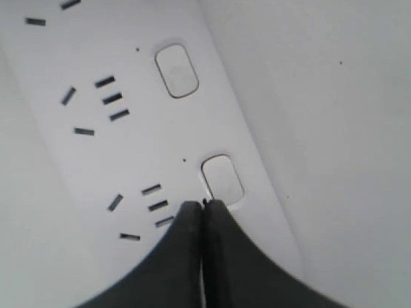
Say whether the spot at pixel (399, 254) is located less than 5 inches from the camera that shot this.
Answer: nope
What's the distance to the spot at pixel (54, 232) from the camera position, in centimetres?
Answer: About 16.0 centimetres from the camera.
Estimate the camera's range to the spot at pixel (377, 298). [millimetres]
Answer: Approximately 159 millimetres.
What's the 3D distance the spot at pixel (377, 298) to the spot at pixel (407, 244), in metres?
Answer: It's about 0.026 metres.
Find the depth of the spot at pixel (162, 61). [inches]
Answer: The camera is 5.5 inches from the spot at pixel (162, 61).
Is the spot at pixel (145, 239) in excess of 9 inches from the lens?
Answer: nope
